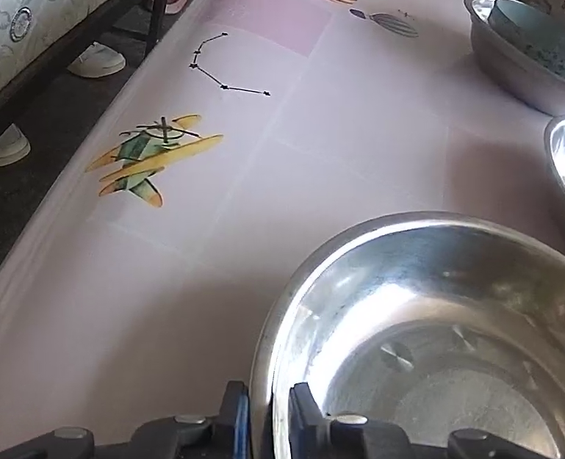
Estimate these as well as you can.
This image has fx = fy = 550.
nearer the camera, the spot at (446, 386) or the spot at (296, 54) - The spot at (446, 386)
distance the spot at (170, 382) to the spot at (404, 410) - 82 millimetres
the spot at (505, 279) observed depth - 207 millimetres
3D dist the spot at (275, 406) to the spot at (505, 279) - 117 millimetres
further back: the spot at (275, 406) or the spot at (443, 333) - The spot at (443, 333)
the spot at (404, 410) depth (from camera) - 179 millimetres
